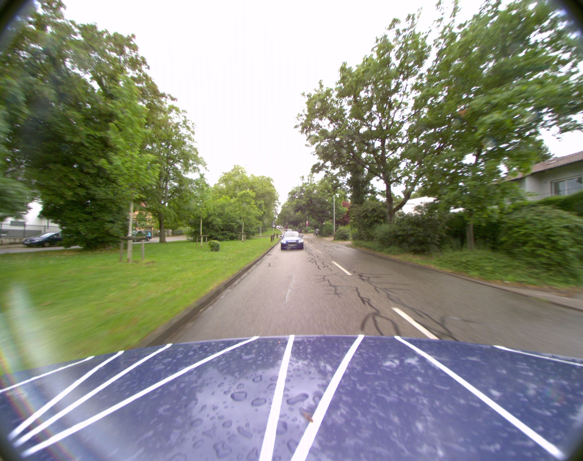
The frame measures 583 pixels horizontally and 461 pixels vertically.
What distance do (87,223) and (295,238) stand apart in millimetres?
13801

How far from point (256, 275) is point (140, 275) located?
3.97 m

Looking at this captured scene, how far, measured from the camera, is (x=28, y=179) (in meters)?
9.89

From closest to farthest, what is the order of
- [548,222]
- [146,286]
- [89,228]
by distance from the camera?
[146,286], [548,222], [89,228]

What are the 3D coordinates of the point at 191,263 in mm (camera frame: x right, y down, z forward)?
(-4687, 1414, 9493)

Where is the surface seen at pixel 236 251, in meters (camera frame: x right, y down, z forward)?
(-3.87, 1.29, 14.20)

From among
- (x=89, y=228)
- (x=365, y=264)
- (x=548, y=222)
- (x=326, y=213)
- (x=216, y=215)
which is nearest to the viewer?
(x=548, y=222)

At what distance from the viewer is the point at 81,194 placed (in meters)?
11.3

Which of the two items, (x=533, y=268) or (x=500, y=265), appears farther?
(x=500, y=265)

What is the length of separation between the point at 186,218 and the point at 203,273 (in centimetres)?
2529

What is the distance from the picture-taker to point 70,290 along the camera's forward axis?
5.10m

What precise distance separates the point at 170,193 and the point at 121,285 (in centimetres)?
2795

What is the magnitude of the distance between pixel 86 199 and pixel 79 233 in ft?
7.08

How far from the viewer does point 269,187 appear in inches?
1864

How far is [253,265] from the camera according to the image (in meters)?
9.46

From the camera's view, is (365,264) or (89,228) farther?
(89,228)

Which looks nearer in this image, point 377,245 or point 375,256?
point 375,256

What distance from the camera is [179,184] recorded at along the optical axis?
76.6 feet

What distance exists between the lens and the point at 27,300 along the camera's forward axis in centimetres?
441

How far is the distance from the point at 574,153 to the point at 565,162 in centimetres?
531

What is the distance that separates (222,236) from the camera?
28725 mm

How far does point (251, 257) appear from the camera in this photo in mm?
11368

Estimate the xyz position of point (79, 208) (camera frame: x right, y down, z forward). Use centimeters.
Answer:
(-1318, -149, 1267)
